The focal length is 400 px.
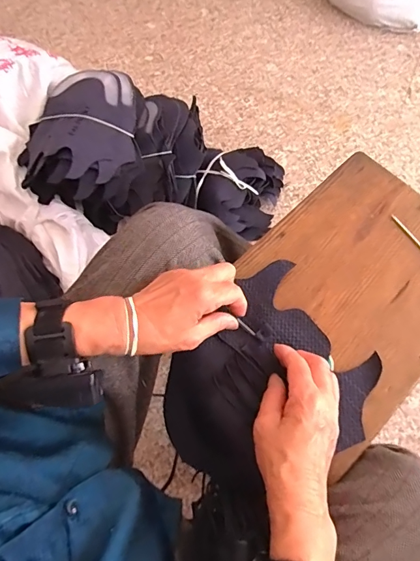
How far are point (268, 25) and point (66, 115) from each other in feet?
2.430

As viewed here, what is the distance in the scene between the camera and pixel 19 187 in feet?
2.536

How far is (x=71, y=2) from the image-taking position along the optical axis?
119.7 cm

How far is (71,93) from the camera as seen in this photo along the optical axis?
76.4 cm

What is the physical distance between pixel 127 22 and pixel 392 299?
1.195 m

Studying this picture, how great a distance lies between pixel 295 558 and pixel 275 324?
0.205m

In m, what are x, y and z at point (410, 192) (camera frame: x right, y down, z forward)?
(0.253, -0.110, 0.472)

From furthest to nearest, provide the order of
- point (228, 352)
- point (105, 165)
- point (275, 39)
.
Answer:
point (275, 39) → point (105, 165) → point (228, 352)

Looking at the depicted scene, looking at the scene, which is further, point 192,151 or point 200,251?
point 192,151

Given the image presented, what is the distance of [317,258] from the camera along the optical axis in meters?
0.460

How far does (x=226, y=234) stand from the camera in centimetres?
54.0

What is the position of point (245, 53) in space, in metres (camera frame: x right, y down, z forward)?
(0.104, -0.658, 1.100)

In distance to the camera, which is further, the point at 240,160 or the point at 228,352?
the point at 240,160

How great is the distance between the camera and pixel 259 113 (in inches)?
40.59

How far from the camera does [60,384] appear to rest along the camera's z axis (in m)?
0.361

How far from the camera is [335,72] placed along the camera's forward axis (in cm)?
105.3

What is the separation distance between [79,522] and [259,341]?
0.719 ft

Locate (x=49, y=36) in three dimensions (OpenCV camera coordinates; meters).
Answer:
(-0.478, -0.732, 1.180)

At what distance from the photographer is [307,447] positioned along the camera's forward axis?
1.058 ft

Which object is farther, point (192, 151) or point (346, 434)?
point (192, 151)

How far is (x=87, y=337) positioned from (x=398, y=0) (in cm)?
122.6

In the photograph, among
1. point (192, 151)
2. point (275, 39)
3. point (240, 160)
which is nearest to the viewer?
point (192, 151)

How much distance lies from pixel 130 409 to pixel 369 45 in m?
1.169
